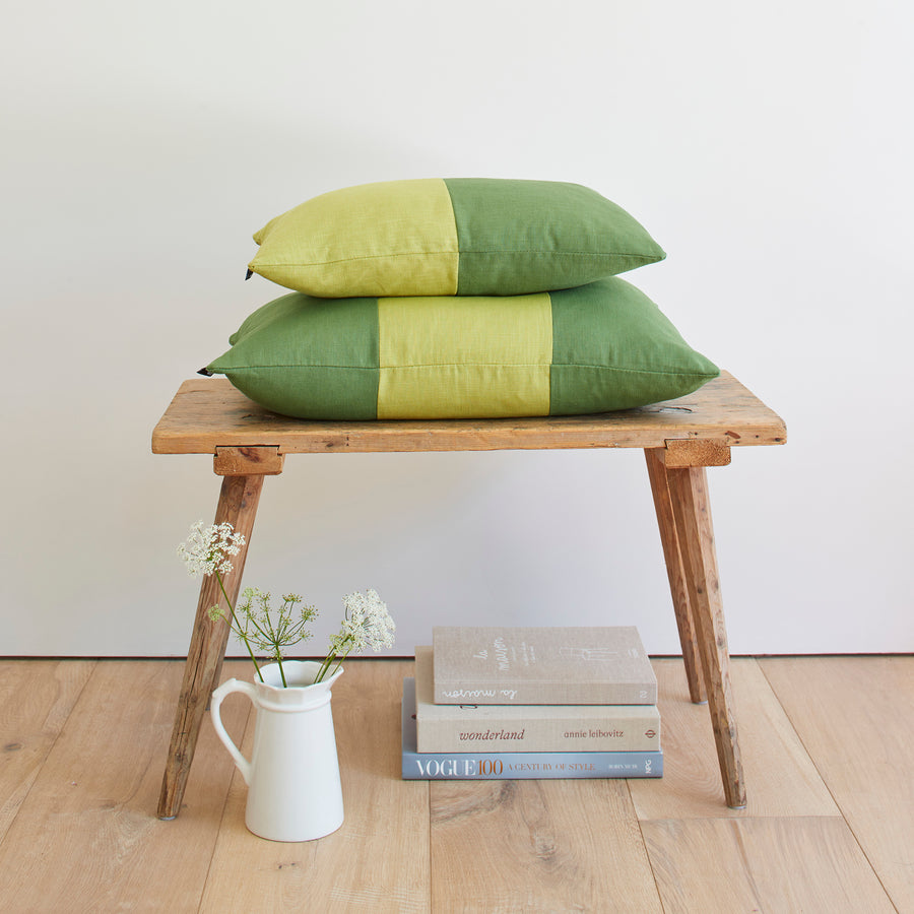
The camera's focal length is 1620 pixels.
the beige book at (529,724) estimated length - 1 foot.
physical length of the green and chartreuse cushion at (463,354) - 2 feet.
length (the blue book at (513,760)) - 1 foot.
